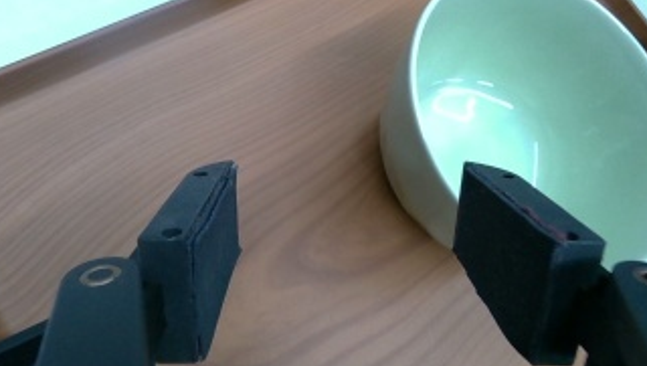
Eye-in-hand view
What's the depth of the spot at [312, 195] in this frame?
188mm

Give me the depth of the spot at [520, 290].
82mm

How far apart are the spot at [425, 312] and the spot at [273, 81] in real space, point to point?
121mm

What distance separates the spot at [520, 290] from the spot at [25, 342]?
83mm

